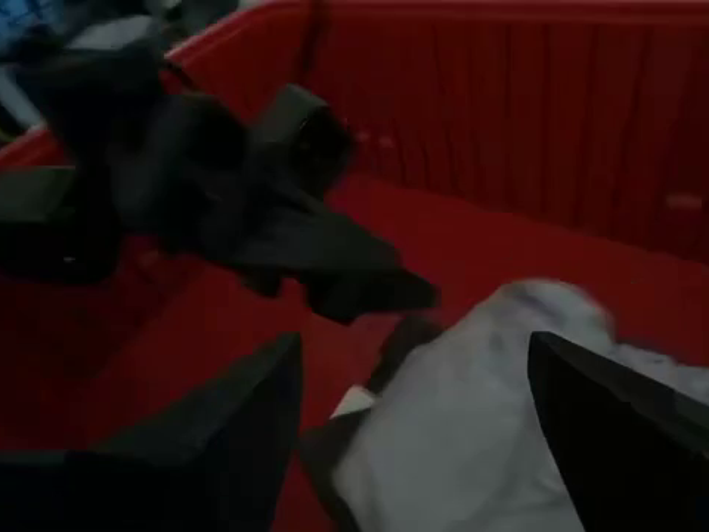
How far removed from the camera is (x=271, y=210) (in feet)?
0.727

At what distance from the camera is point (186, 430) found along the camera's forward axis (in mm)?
64

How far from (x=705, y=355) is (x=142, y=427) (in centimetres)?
38.5

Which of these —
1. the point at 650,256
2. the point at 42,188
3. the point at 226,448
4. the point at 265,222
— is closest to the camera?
the point at 226,448

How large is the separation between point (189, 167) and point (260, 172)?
0.095 feet

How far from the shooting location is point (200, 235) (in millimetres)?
214

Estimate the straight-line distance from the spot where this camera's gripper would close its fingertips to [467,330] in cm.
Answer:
19.0

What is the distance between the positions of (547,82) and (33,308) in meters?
0.438

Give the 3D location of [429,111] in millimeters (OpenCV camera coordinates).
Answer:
(69, -142, 446)

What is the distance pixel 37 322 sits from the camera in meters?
0.404

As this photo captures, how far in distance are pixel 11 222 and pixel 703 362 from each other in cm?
44.8

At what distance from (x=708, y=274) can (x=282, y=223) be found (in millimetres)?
342

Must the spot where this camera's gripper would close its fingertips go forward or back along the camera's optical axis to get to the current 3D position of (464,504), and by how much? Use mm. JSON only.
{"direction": "forward", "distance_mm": 120}

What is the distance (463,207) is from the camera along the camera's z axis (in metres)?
0.490

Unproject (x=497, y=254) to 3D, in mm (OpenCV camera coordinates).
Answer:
(131, -10, 442)

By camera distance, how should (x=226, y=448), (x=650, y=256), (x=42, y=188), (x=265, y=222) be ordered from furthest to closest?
(x=650, y=256), (x=42, y=188), (x=265, y=222), (x=226, y=448)

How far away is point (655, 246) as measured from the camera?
1.262 ft

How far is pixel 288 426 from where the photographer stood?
3.69 inches

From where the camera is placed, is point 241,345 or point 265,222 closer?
point 265,222

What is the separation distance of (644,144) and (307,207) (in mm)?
263

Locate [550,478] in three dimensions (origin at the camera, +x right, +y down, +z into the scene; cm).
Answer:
(9.3, 10.0, 22.4)

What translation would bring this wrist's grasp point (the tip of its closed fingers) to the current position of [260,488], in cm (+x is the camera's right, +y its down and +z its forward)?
(-3.1, 1.7, -2.8)

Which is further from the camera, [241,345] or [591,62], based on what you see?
[241,345]

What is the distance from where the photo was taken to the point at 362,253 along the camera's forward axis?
206 mm

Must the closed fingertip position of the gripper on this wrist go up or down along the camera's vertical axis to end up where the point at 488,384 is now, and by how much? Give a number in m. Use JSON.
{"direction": "down", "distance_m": 0.045}

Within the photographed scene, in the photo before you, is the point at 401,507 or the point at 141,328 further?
the point at 141,328

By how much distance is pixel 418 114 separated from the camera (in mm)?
457
